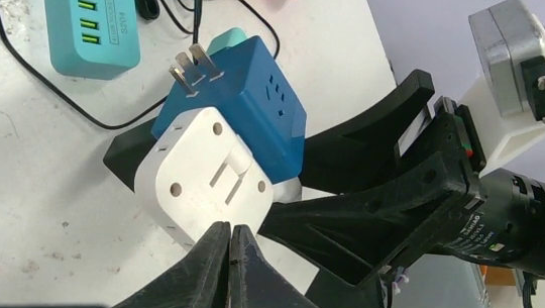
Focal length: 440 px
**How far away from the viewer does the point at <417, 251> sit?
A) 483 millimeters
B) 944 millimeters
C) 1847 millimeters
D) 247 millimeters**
D

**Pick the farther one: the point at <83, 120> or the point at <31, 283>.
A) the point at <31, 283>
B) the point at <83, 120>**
B

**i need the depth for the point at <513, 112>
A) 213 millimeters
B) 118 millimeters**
A

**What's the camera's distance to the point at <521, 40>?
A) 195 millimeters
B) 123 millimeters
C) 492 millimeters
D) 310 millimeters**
A

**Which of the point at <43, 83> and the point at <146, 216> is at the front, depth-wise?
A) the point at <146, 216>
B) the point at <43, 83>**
B

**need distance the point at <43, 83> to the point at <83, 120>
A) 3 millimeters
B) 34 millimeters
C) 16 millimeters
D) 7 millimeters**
B

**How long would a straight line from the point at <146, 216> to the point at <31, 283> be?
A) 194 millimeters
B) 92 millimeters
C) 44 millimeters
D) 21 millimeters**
B

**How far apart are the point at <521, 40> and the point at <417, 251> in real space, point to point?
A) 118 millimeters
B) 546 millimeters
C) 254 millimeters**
A

